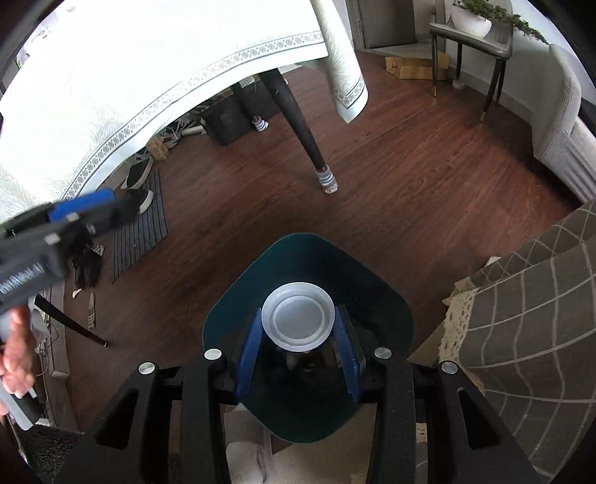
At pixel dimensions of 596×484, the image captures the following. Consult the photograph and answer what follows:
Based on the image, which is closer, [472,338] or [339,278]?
[472,338]

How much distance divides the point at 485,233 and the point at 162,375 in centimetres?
75.5

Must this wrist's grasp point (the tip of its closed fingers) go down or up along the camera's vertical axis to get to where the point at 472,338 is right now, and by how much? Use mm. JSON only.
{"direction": "down", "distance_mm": 36}

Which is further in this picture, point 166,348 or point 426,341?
point 166,348

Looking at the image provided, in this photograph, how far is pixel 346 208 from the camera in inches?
25.64

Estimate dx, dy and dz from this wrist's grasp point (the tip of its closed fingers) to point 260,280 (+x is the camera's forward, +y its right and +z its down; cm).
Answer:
(20.4, -5.5, 0.7)

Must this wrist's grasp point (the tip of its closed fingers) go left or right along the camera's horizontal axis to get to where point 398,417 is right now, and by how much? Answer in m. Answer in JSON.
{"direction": "right", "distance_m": 0.025}

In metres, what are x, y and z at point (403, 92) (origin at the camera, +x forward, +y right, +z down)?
(0.908, 0.565, -0.847)

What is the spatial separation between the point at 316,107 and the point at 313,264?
92.9cm

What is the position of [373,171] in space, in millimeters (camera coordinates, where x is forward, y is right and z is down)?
(693, 252, -263)

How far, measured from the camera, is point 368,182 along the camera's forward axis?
67.6 centimetres

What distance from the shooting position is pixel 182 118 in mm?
1100

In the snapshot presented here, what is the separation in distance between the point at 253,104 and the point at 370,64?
104.4 centimetres

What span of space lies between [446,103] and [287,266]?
47.41 inches

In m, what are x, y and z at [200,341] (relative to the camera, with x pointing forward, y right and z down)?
(0.568, -0.274, 0.255)

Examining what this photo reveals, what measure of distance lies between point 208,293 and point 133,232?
1.935 feet

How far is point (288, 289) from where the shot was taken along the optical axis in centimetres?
13.0

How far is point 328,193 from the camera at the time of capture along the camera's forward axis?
0.690 m

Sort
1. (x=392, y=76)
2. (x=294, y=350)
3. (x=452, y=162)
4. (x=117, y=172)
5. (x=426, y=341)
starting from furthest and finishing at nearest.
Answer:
(x=117, y=172), (x=392, y=76), (x=452, y=162), (x=426, y=341), (x=294, y=350)

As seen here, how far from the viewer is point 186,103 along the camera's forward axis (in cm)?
25.0

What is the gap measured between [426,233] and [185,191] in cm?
91.7

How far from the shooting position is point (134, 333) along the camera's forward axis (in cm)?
62.7

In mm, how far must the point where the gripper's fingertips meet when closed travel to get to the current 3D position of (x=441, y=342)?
163

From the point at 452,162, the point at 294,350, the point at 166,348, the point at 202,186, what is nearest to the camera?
the point at 294,350

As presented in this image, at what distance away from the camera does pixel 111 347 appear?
0.624m

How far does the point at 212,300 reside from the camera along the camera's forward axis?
0.618 m

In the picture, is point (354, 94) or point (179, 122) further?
point (179, 122)
